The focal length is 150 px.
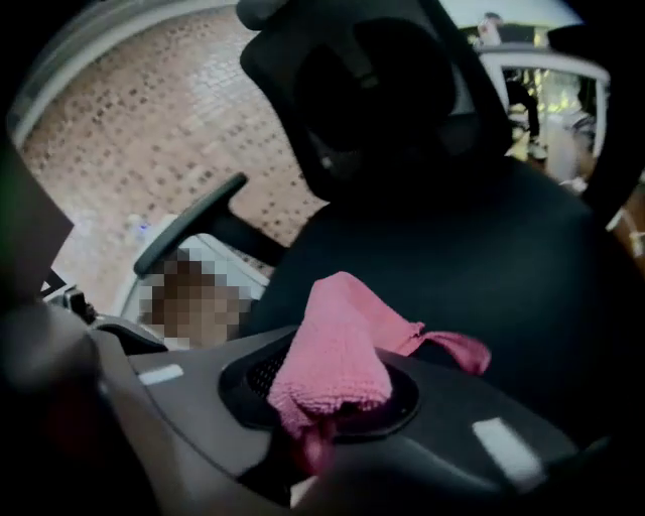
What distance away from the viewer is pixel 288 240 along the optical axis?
118.9 cm

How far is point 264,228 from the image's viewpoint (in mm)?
1050

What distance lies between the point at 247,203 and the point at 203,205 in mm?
855

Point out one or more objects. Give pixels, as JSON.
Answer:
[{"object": "pink cloth", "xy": [339, 353]}]

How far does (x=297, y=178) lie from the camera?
114.1 cm

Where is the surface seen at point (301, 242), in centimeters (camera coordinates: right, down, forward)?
(-4.3, -2.2, 29.7)

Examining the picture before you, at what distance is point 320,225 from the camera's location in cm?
30.8

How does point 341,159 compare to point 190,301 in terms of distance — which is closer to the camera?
point 341,159

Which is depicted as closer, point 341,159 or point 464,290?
point 464,290

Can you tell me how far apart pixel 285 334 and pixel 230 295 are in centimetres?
112.4

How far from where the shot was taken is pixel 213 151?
28.40 inches

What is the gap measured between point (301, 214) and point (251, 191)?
43.2 cm

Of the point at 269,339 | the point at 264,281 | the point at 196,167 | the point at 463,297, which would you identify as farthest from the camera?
the point at 264,281

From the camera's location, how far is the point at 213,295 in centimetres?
89.1

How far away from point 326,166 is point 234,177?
0.215 m

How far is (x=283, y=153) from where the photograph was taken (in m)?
1.020

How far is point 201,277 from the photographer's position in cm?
82.5

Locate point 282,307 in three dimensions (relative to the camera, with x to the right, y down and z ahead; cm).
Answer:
(-5.7, 7.5, 20.0)
